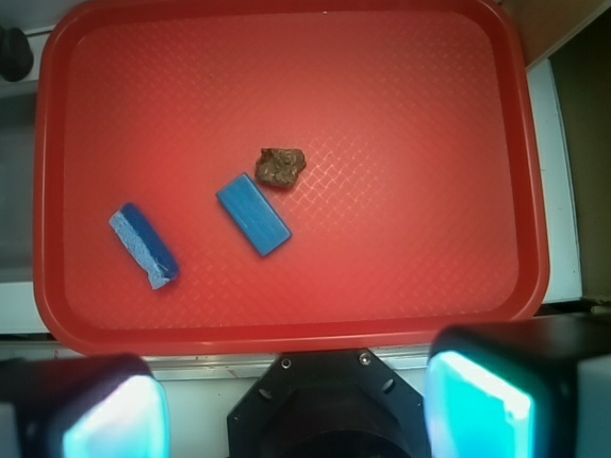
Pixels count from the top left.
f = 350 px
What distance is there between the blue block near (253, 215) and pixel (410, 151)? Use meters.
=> 0.136 meters
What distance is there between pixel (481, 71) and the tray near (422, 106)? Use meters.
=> 0.063 meters
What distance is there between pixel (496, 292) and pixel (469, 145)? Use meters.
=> 0.121 meters
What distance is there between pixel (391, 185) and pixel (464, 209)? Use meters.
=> 0.062 meters
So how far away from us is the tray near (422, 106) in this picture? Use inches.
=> 11.4 inches
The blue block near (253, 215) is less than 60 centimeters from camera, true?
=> yes
